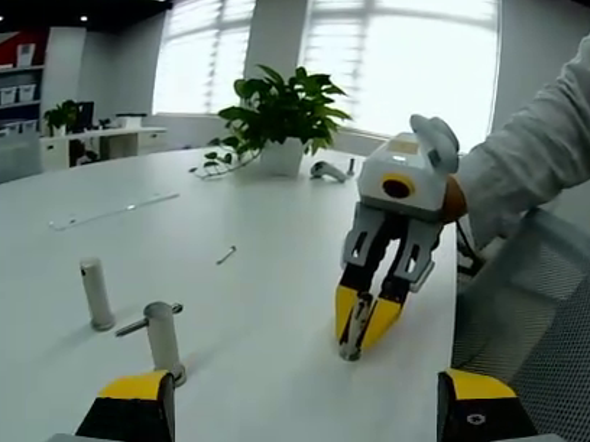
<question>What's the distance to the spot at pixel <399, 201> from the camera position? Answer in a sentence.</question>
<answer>The spot at pixel <399, 201> sits 0.244 metres from the camera.</answer>
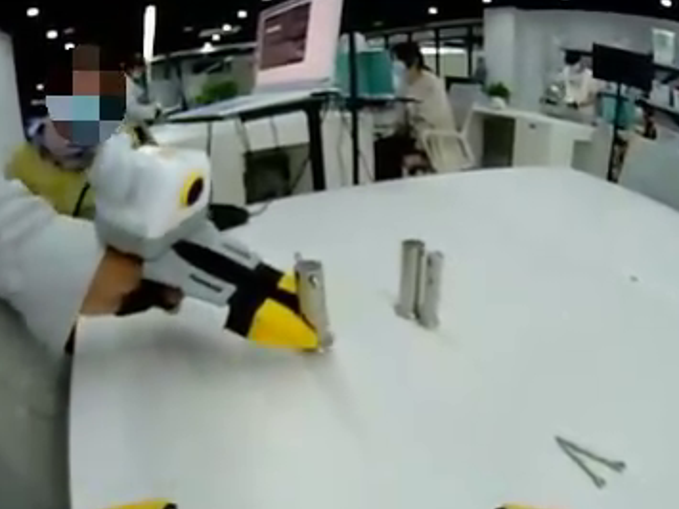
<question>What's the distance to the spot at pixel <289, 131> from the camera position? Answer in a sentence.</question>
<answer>The spot at pixel <289, 131> sits 2.069 metres from the camera.</answer>
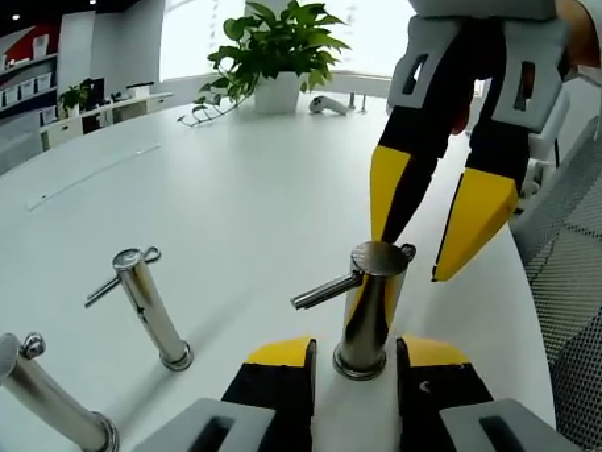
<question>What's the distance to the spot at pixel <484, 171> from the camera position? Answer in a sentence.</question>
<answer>The spot at pixel <484, 171> sits 0.084 metres from the camera.</answer>
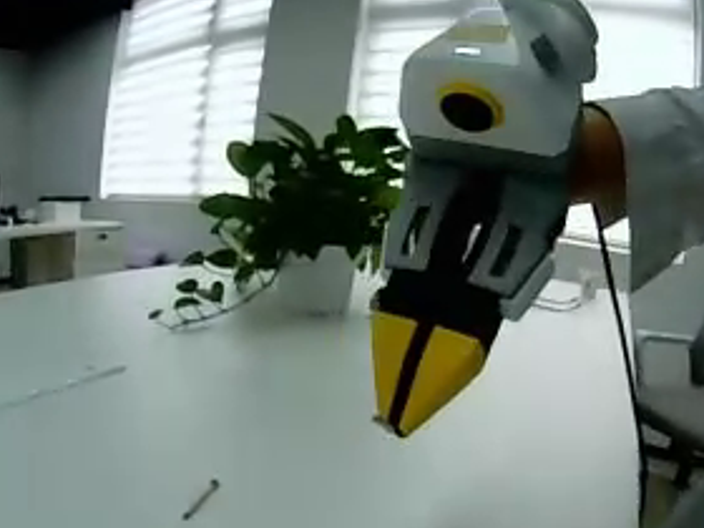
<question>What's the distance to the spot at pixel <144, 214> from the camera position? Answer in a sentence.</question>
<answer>The spot at pixel <144, 214> sits 3.688 metres from the camera.</answer>
